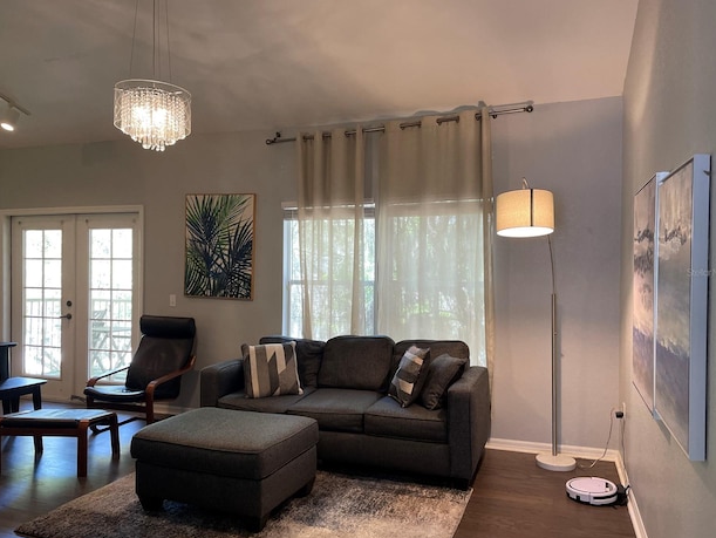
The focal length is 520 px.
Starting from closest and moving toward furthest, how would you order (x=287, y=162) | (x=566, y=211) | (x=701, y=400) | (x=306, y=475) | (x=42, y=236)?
(x=701, y=400)
(x=306, y=475)
(x=566, y=211)
(x=287, y=162)
(x=42, y=236)

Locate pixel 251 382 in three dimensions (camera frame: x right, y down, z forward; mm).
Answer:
(-741, 790, 3632)

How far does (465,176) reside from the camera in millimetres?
3893

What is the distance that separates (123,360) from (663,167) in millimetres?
4854

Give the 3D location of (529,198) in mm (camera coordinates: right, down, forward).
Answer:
(1054, -433, 3233)

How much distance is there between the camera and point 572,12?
302 centimetres

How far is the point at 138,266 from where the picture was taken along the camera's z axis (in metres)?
5.08

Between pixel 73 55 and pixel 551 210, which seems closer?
pixel 551 210

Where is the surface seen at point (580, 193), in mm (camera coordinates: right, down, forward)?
(1587, -534, 3741)

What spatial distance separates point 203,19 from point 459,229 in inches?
89.0

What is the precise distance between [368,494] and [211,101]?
3.24 metres

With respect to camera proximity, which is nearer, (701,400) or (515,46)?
(701,400)

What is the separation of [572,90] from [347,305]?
2281mm

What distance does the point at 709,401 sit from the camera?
56.2 inches

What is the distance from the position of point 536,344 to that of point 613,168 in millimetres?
1354

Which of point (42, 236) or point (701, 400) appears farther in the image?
point (42, 236)

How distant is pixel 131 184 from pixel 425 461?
379cm

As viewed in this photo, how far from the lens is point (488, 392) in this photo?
3653 mm

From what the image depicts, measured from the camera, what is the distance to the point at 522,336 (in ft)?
12.7

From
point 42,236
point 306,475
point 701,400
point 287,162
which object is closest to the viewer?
point 701,400

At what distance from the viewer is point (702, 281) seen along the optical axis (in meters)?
1.48

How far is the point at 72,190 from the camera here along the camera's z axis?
5300 millimetres

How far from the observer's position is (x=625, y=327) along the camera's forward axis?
129 inches
